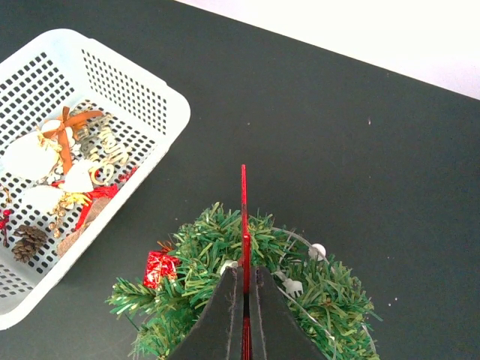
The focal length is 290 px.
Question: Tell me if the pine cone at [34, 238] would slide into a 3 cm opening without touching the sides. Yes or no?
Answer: no

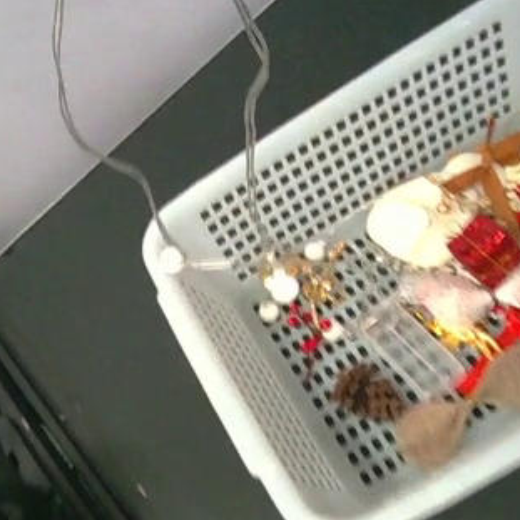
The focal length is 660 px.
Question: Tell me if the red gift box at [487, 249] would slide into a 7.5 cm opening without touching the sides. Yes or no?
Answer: yes

